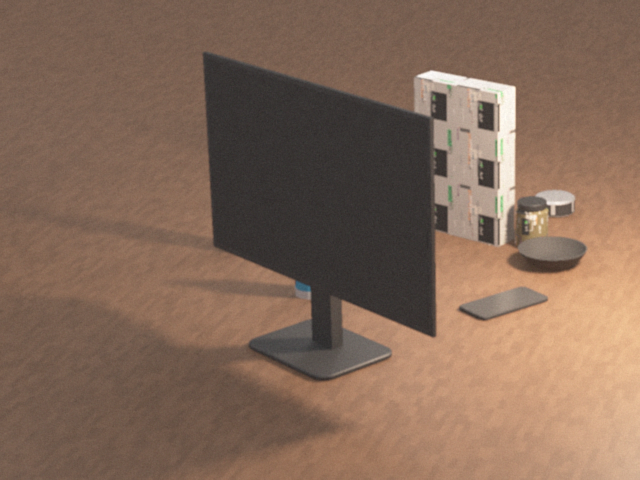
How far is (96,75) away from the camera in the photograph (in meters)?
5.07

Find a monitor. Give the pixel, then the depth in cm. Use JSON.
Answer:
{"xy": [323, 206], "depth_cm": 315.1}

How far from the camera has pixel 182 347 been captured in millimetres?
3305

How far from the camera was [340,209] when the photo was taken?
10.223 feet

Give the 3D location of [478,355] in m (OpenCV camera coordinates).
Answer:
(0.273, 0.199, 3.230)

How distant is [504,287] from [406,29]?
6.723ft

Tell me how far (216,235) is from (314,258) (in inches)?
11.26

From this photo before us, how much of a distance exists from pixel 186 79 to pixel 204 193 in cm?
96.5

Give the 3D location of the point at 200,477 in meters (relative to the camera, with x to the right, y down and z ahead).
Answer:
(-0.181, 0.359, 2.835)

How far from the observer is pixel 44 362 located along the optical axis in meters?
3.26

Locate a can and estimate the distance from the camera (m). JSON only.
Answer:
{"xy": [558, 203], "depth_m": 3.862}

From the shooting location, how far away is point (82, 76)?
5068 millimetres

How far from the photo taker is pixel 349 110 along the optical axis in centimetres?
303.3

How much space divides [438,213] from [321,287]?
2.150ft

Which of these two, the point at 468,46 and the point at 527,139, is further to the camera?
the point at 468,46

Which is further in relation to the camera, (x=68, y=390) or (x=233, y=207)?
(x=233, y=207)

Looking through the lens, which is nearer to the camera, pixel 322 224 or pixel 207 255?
pixel 322 224

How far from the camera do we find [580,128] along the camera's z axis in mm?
4465

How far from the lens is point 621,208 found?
3.92 meters
